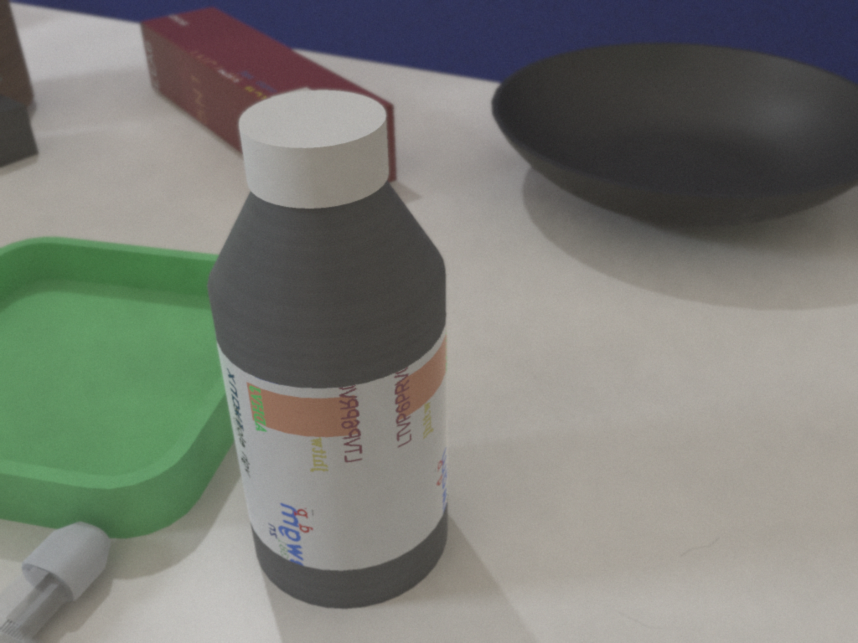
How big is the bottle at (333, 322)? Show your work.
Real size ≈ 12.8 cm
Opposite edges: (294, 92), (382, 602)
Size in the image = √((382 - 294)² + (602 - 92)²) = 518 px
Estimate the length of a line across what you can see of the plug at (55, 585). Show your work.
Real size ≈ 1.6 cm
Opposite edges: (27, 557), (71, 601)
Size in the image = √((71 - 27)² + (601 - 557)²) = 62 px
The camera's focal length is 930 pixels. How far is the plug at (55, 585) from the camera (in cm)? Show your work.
Depth = focal length × real size / size in the image = 930 × 1.6 / 62 = 24.0 cm
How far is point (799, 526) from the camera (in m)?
0.26
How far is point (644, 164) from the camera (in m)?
0.44
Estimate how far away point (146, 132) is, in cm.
48.9
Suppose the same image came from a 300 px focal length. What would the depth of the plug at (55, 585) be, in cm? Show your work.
Depth = focal length × real size / size in the image = 300 × 1.6 / 62 = 7.7 cm
